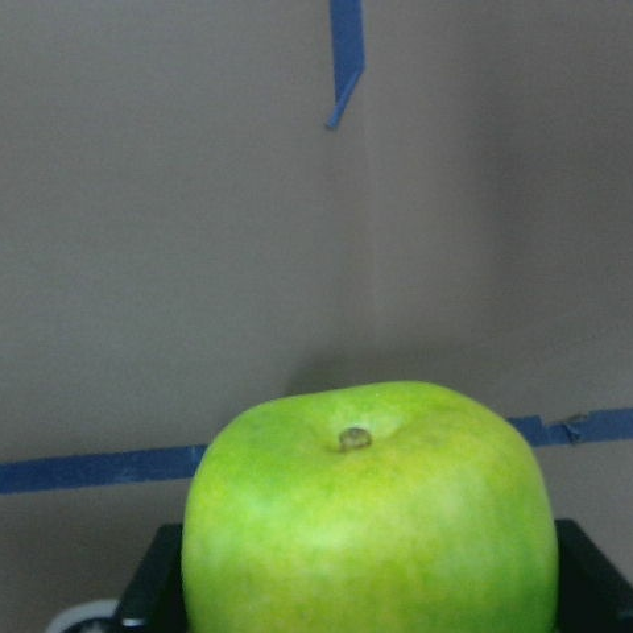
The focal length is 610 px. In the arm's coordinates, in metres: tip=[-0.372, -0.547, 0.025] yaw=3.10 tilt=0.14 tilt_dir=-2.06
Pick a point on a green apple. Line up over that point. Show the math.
Green apple: at (369, 508)
Spot straight below the gripper: (363, 538)
Error right in the picture ≈ -0.003 m
Error up in the picture ≈ 0.019 m
Picture right, in the arm's axes = (cos(yaw), sin(yaw)) = (cos(3.10), sin(3.10)) = (-0.999, 0.042)
Picture up, in the arm's axes = (-sin(yaw), cos(yaw)) = (-0.042, -0.999)
Move = error right × picture right + error up × picture up = -0.003 × (-0.999, 0.042) + 0.019 × (-0.042, -0.999) = (0.002, -0.019) m
Goal = tip + move = (-0.372, -0.547) + (0.002, -0.019) = (-0.370, -0.566) m
Length of the move = √(0.002² + (-0.019)²) = 0.019 m
Lined up already (within 0.02 m)? 0.019 < 0.02, so yes
